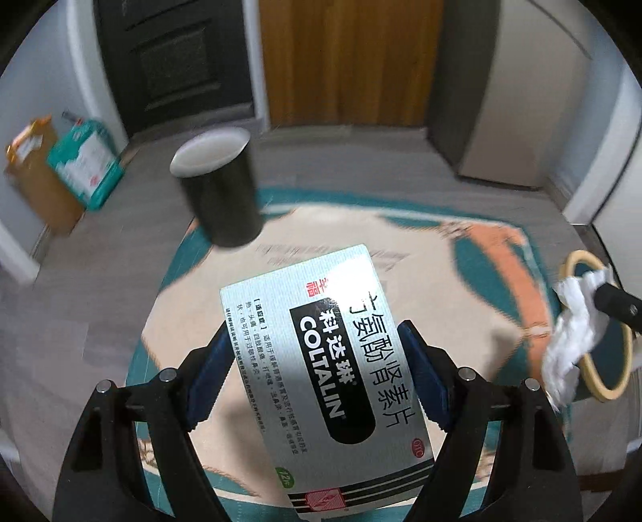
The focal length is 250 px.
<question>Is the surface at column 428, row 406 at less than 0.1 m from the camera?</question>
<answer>yes</answer>
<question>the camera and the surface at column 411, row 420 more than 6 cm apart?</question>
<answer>yes</answer>
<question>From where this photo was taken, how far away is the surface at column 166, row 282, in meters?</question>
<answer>about 0.252 m</answer>
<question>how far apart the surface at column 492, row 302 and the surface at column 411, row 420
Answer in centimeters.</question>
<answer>about 22.7 cm</answer>
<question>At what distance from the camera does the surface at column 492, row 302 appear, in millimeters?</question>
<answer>about 233 mm</answer>
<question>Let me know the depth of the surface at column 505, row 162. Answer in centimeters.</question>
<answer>about 64.6 cm</answer>
